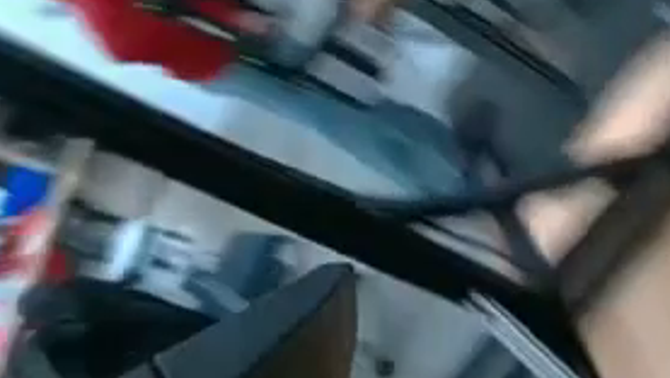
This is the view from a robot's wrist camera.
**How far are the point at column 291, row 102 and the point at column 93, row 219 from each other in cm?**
The vector from the point at column 291, row 102 to the point at column 93, row 219 has a length of 279 centimeters.

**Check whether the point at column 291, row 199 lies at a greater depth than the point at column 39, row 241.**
no

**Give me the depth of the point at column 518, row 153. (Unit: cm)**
The point at column 518, row 153 lies at roughly 234 centimeters from the camera.

